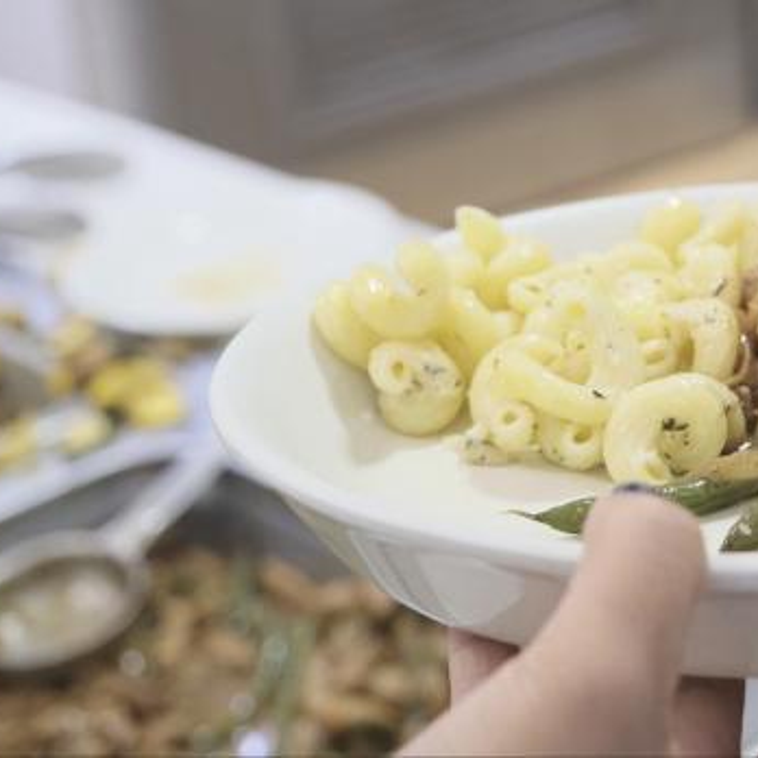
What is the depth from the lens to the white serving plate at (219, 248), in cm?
117.4
